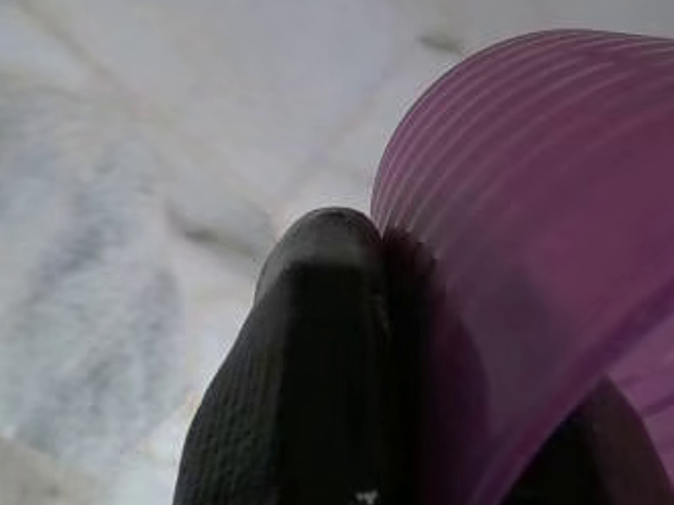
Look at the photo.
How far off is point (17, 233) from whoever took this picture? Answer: Estimated at 0.778 m.
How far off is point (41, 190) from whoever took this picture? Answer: Estimated at 0.772 m.
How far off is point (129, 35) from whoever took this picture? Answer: Estimated at 0.758 m.
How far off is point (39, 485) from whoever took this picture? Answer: Estimated at 0.787 m.
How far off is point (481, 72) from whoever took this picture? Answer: Estimated at 0.110 m.
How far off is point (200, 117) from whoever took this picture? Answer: Estimated at 0.734 m.
